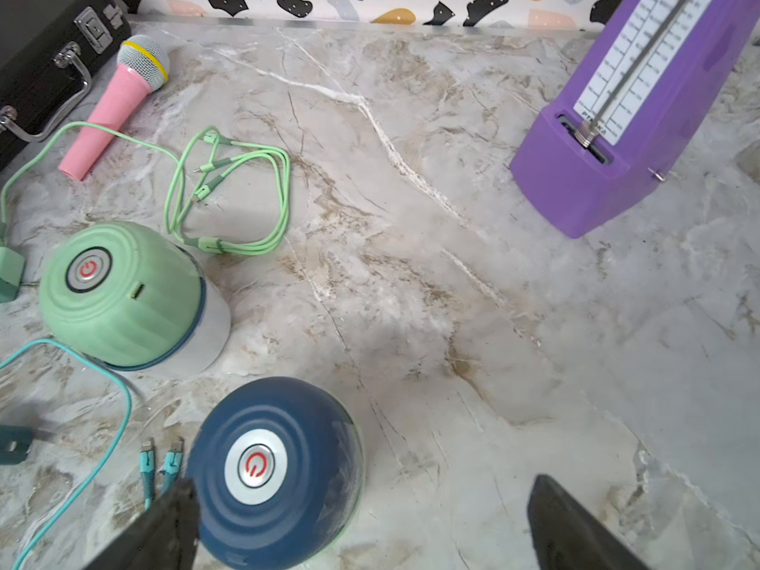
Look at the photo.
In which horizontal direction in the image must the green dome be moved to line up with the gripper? Right
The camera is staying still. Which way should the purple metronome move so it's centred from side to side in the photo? Left
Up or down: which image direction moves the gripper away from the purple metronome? Down
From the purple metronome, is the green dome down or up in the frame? Down
